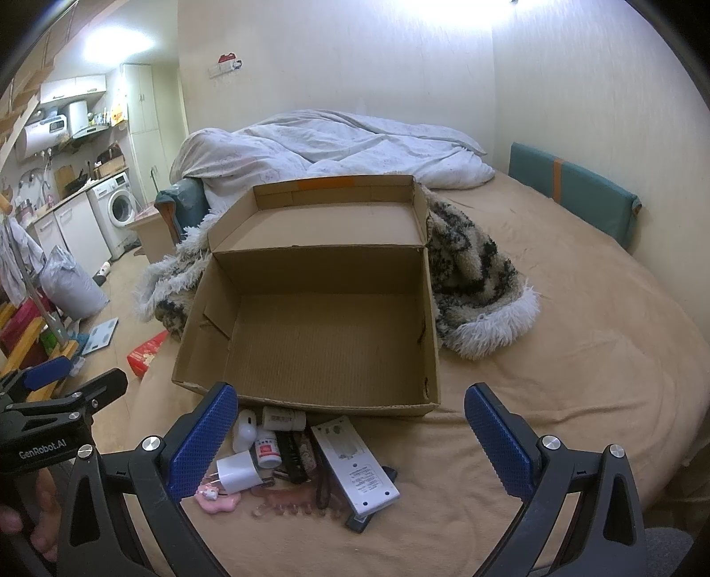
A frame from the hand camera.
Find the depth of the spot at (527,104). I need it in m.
1.036 m
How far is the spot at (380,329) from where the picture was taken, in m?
0.367 m
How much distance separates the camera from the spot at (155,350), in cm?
88.5 cm
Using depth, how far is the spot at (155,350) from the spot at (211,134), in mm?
833 mm
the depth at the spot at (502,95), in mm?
1199 mm
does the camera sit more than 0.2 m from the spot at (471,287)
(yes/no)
yes
